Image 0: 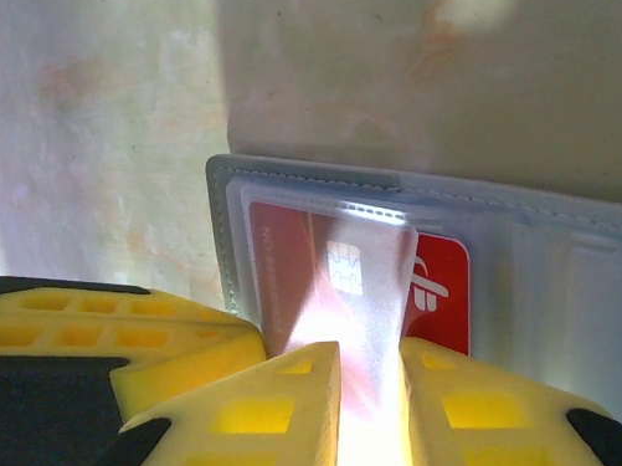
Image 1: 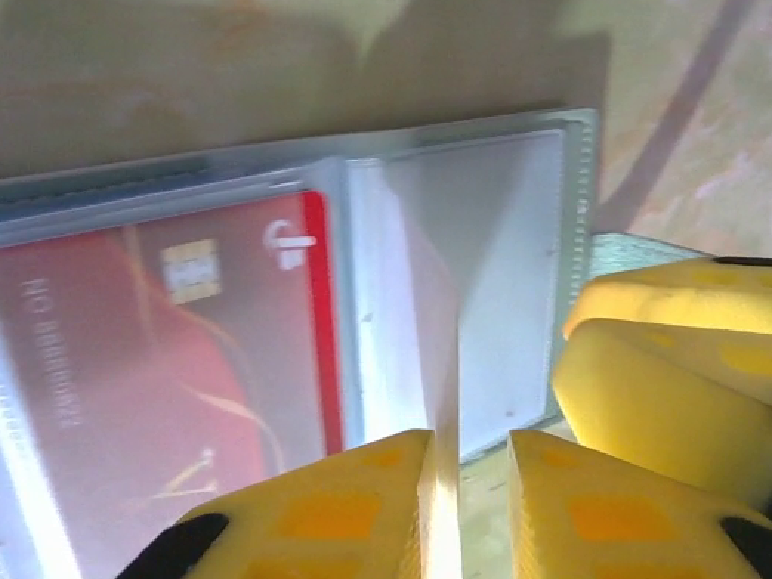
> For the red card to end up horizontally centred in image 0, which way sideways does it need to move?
Left
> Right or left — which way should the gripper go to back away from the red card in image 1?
Right
